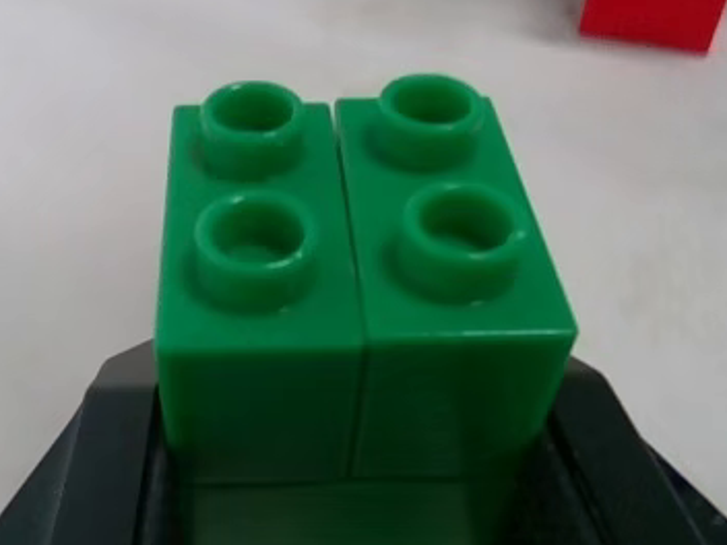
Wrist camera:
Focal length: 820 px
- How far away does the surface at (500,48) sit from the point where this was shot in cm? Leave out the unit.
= 21.4
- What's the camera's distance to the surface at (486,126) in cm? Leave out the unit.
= 8.7
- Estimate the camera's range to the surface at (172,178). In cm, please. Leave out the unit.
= 8.0
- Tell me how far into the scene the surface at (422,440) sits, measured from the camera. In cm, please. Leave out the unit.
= 7.1
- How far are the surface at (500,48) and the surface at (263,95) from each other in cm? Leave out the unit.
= 14.2
